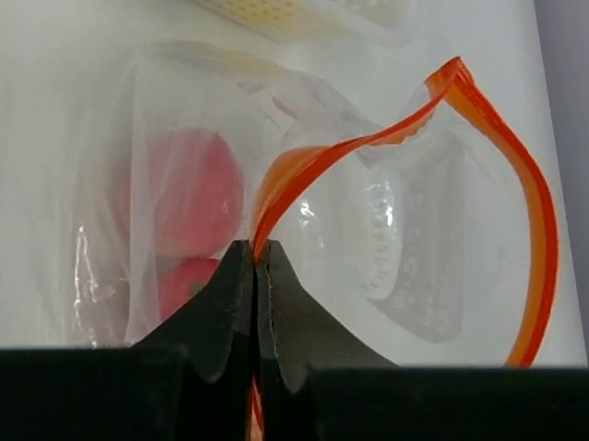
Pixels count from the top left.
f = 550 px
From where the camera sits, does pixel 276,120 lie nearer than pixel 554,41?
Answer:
yes
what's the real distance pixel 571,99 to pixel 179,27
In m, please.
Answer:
0.60m
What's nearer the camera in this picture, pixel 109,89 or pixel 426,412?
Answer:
pixel 426,412
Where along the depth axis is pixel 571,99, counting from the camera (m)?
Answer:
0.76m
